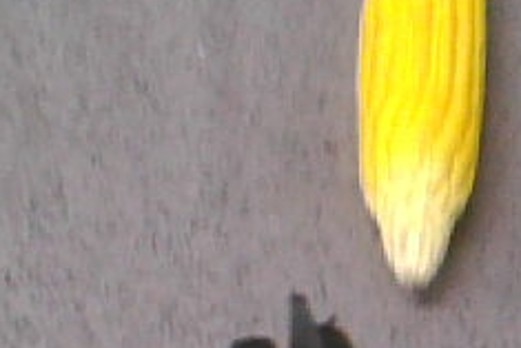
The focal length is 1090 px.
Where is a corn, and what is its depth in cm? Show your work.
Position in the image: (422, 16)
Edges: (358, 103), (482, 103)
Apparent size = 482 - 358 = 124 px
True size ≈ 4.5 cm
Depth = focal length × true size / apparent size = 1090 × 4.5 / 124 = 39.6 cm
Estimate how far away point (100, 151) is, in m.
0.429
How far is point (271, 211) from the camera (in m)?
0.407
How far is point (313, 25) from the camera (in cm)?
48.2
